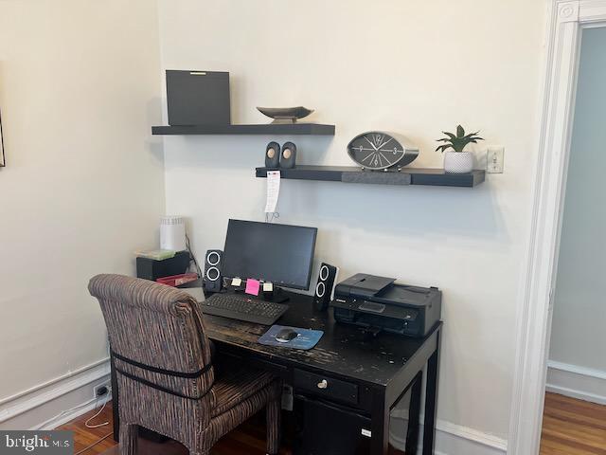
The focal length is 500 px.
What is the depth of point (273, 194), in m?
2.492
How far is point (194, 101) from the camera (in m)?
2.678
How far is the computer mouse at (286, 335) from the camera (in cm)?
204.4
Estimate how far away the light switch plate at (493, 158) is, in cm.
210.2
